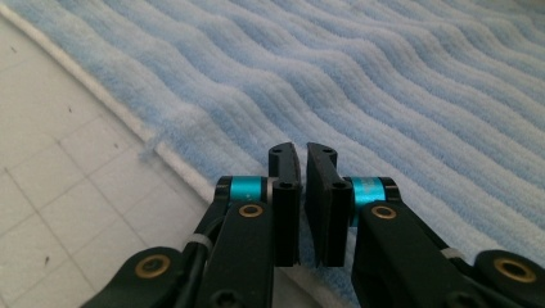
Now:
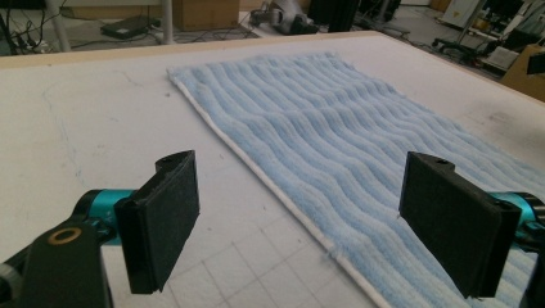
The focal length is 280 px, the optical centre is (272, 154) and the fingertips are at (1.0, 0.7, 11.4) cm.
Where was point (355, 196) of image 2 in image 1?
[208, 66]
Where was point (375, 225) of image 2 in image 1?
[223, 93]
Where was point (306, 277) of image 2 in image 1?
[118, 193]
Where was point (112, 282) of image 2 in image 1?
out of view
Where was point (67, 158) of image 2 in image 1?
out of view
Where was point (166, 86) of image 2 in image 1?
out of view
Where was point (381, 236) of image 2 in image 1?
[226, 109]
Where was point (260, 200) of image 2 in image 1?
[66, 101]
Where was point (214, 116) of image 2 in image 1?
out of view
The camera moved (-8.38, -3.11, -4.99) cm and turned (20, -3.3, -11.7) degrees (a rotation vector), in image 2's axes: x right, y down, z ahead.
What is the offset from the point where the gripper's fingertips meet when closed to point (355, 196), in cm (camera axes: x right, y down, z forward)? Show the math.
Same point in image 1: (208, 66)
Lens distortion: small
Without the rotation = (208, 66) rotated by (-20, 3.3, 11.7) degrees = (236, 157)
Shift in x = 236 - 355 = -119 px
Pixels from centre = 236 - 272 = -36 px
Depth = (focal length · move right - pixels from centre · move ahead) / shift = (280 · (-8.38) - (-36) · (-4.99)) / (-119) = (-2346.4 - 179.64) / (-119) = -2526.04 / (-119) = 21.2 cm
Right of the camera = (x - centre x) · depth / focal length = (355 - 272) · 21.2 / 280 = 6.3 cm
Down from the camera = (y - centre y) · depth / focal length = (196 - 154) · 21.2 / 280 = 3.2 cm
Offset = (right, down, depth) - fingertips = (6.3, 3.2, 21.2) - (1.0, 0.7, 11.4) = (5.3, 2.5, 9.8) cm
Between the fingers? no
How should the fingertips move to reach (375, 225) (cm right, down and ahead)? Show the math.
Same point in image 1: (223, 93)
Lens distortion: small
Without the rotation = (223, 93) rotated by (-20, 3.3, 11.7) degrees = (243, 185)
Shift in x = 243 - 375 = -132 px
Pixels from centre = 243 - 272 = -29 px
Depth = (focal length · move right - pixels from centre · move ahead) / shift = (280 · (-8.38) - (-29) · (-4.99)) / (-132) = (-2346.4 - 144.71) / (-132) = -2491.11 / (-132) = 18.9 cm
Right of the camera = (x - centre x) · depth / focal length = (375 - 272) · 18.9 / 280 = 7.0 cm
Down from the camera = (y - centre y) · depth / focal length = (225 - 154) · 18.9 / 280 = 4.8 cm
Offset = (right, down, depth) - fingertips = (7.0, 4.8, 18.9) - (1.0, 0.7, 11.4) = (6.0, 4.1, 7.5) cm
Between the fingers? no
